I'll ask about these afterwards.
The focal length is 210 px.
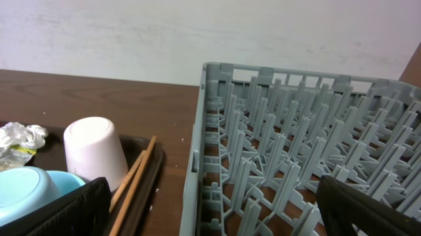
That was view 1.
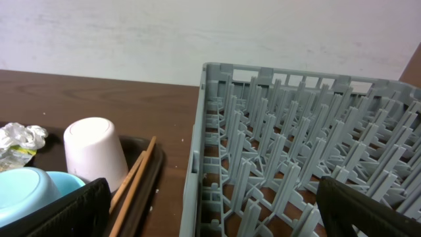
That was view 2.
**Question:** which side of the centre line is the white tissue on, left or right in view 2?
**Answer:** left

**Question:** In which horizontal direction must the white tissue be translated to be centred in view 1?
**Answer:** right

